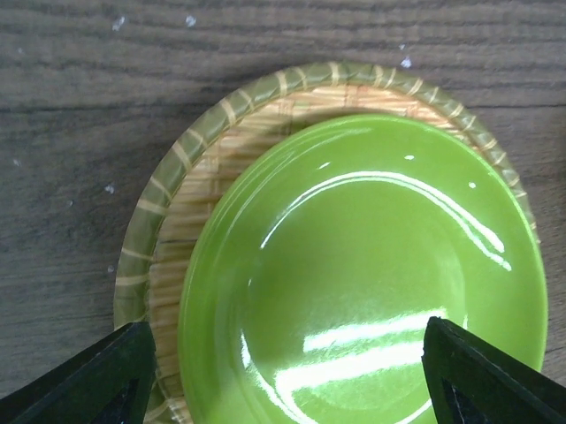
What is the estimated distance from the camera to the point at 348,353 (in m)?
0.140

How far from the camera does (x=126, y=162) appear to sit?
0.129 metres

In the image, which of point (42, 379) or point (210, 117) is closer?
point (42, 379)

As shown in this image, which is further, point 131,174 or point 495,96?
point 495,96

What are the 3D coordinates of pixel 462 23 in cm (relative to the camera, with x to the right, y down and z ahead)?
(9.0, -9.8, 17.5)

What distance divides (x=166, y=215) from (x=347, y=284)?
0.244 feet

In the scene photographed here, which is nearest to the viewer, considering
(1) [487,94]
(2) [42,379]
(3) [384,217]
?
(2) [42,379]

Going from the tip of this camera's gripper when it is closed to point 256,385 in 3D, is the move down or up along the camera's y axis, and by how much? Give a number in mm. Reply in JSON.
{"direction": "down", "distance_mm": 28}

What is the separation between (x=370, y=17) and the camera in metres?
0.160

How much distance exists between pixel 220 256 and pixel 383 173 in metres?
0.072

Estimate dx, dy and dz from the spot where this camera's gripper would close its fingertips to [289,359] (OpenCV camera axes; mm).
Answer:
(1, 20, 37)

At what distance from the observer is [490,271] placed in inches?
5.91

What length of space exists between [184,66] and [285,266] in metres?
0.087

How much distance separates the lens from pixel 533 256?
0.478 feet

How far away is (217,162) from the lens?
0.378 ft

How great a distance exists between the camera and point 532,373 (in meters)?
0.062

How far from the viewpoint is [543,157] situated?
191 mm

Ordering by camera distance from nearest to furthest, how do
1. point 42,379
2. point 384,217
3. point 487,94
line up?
1. point 42,379
2. point 384,217
3. point 487,94

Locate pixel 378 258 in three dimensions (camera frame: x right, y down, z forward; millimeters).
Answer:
(38, 18, 142)

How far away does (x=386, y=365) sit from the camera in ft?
0.473

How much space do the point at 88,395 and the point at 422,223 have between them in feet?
0.425

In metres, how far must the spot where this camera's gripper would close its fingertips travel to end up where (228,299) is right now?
0.035

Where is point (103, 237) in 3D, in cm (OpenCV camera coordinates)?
(-6.7, 0.8, 12.6)

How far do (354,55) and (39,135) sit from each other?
0.430 ft

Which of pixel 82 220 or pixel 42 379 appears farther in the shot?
pixel 82 220

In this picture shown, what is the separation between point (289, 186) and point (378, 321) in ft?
0.223

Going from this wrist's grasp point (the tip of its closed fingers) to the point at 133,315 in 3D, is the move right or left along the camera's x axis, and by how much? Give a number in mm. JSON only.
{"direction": "left", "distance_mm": 48}
